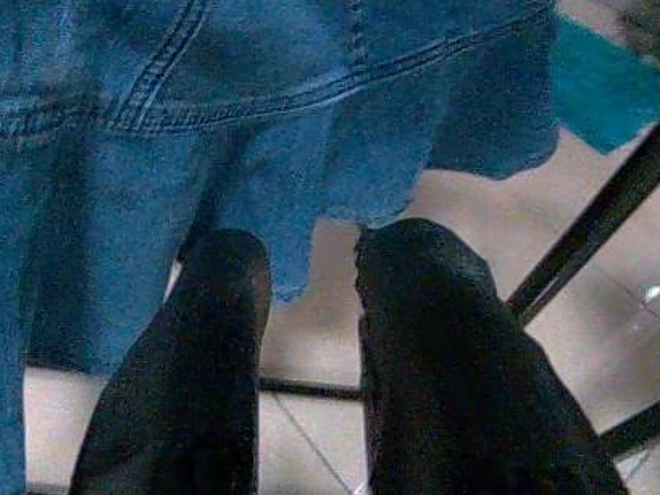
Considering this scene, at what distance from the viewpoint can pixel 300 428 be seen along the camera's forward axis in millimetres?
783

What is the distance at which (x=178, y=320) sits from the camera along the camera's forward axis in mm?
77

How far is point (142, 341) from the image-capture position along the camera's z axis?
0.074 meters

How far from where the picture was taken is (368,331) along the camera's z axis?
9.0 centimetres

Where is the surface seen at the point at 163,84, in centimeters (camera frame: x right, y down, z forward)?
(-5.7, -5.6, 21.7)

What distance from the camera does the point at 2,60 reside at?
15.1 cm

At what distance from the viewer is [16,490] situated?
0.230 meters

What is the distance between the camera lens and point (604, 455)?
2.67 inches

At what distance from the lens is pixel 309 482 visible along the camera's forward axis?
29.95 inches

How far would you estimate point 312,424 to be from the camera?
0.787m
